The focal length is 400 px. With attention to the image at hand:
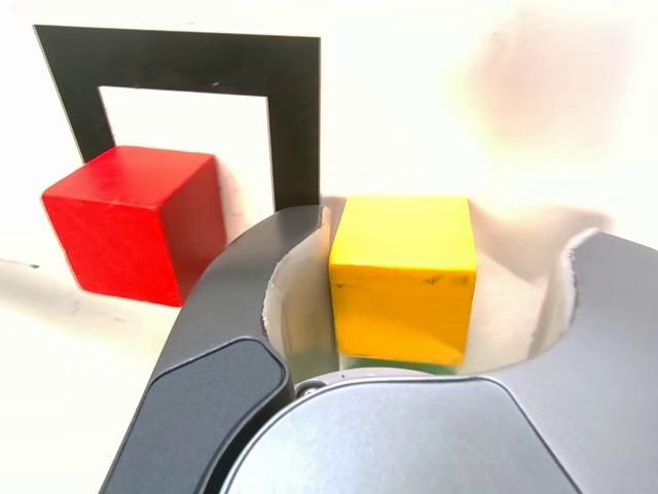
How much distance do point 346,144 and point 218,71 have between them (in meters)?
0.048

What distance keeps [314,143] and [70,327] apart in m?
0.191

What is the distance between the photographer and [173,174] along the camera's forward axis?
13.2cm

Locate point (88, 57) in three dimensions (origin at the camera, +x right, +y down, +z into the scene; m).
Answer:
(-0.080, -0.064, 0.134)

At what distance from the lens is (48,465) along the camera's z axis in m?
0.366

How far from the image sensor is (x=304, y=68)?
123mm

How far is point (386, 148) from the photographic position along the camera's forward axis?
0.434 feet

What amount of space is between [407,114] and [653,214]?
0.085 metres

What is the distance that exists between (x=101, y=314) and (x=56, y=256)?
0.039 metres

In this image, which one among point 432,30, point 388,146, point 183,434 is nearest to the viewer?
point 183,434

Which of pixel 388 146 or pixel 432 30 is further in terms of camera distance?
pixel 388 146

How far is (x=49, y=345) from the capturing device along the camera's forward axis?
0.247 meters

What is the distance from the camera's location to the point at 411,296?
11.1 centimetres

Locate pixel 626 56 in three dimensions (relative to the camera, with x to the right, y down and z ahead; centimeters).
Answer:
(7.9, -5.0, 10.5)

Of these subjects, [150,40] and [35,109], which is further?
[35,109]

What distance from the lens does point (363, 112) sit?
0.127 m

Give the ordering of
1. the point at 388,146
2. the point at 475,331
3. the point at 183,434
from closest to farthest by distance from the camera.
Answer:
the point at 183,434 → the point at 388,146 → the point at 475,331

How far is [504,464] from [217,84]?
0.420 feet

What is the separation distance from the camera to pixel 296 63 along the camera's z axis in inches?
4.81

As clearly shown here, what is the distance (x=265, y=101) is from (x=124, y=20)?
1.97 inches

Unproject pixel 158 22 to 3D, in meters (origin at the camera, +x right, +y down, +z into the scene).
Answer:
(-0.052, -0.070, 0.123)

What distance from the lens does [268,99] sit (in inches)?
5.13

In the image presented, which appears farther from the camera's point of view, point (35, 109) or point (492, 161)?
point (35, 109)
